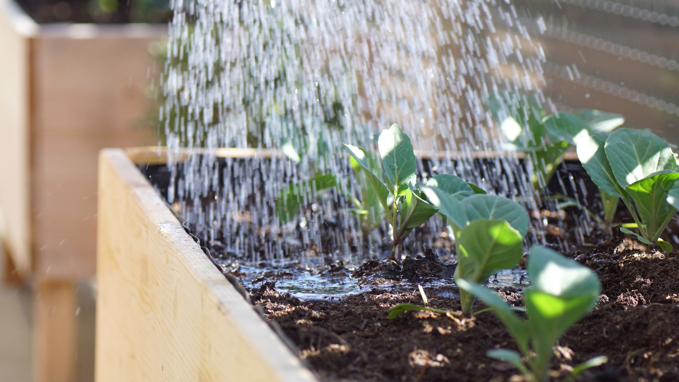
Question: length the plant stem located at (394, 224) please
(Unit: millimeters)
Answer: Around 81 mm long.

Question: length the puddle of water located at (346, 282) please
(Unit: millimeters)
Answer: Around 342 mm long.

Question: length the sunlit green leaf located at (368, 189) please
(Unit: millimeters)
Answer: Around 99 mm long.

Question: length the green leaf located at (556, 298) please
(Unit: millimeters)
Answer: Around 92 mm long.

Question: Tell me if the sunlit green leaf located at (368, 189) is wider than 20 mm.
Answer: yes

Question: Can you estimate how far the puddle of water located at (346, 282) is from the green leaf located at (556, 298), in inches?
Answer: Straight line: 15.9 in.

